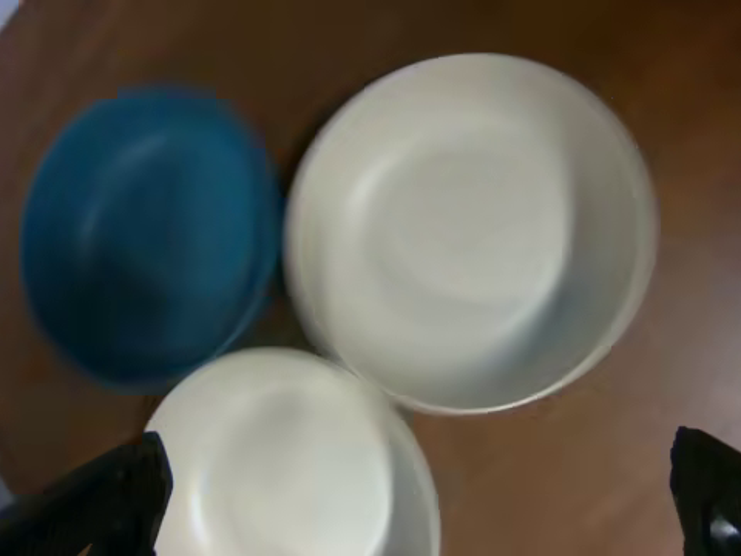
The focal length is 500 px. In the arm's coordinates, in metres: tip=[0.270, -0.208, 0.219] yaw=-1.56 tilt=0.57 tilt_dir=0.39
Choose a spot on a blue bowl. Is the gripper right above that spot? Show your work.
Blue bowl: at (152, 238)
Going straight down, the gripper lands at: (495, 364)
Offset right in the image ≈ -0.257 m
Offset up in the image ≈ 0.090 m
Image right, in the arm's axes = (cos(yaw), sin(yaw)) = (cos(-1.56), sin(-1.56)) = (0.011, -1.000)
Image up, in the arm's axes = (-sin(yaw), cos(yaw)) = (1.000, 0.011)
Move = offset right × image right + offset up × image up = -0.257 × (0.011, -1.000) + 0.090 × (1.000, 0.011) = (0.087, 0.258) m
Goal = tip + move = (0.270, -0.208) + (0.087, 0.258) = (0.357, 0.050) m
Distance to move = √(0.087² + 0.258²) = 0.272 m
Lined up (within 0.02 m)? 0.272 ≥ 0.02, so no
